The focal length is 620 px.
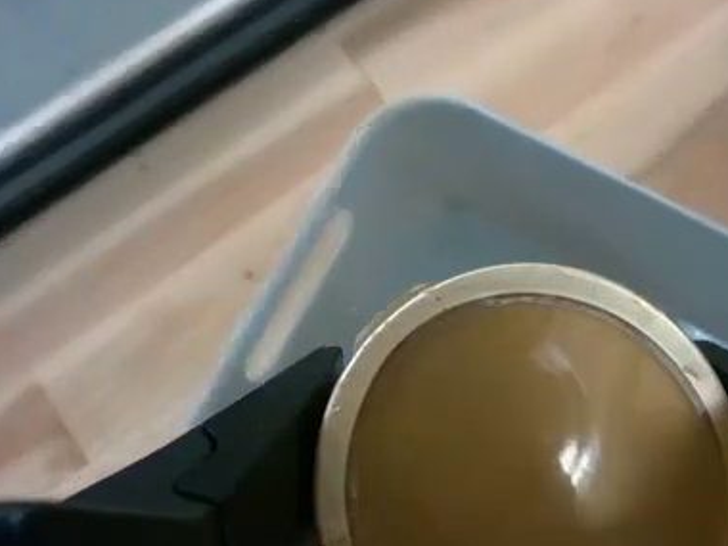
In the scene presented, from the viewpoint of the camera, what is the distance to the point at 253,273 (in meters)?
0.256

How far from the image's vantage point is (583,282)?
82 mm

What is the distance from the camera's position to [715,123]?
0.239 m

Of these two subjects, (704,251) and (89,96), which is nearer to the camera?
(704,251)

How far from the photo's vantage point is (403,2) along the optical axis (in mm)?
268

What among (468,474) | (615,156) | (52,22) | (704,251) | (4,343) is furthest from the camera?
(52,22)

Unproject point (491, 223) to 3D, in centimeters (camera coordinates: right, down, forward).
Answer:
(5.1, -2.0, 24.2)

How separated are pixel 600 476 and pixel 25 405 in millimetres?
242

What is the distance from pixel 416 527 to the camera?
82 millimetres

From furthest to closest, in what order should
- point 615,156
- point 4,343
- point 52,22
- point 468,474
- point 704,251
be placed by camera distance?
point 52,22 → point 4,343 → point 615,156 → point 704,251 → point 468,474

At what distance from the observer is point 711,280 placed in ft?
0.611

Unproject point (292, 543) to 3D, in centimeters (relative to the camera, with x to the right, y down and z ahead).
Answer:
(-0.9, 3.4, 8.1)

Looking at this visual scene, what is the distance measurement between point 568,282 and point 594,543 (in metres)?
0.035

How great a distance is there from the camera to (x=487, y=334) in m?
0.083

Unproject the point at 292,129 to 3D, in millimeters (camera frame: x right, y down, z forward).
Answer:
(-29, -60, 264)

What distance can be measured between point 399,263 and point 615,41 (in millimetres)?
134

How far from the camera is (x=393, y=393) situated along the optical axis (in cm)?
8.4

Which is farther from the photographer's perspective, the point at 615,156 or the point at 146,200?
the point at 146,200

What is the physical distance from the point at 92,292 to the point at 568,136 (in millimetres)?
202

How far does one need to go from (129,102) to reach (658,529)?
25.1cm

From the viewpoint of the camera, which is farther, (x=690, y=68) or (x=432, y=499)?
(x=690, y=68)

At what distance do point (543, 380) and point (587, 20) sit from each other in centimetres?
22.6

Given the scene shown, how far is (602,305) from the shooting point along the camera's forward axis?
8.1 cm
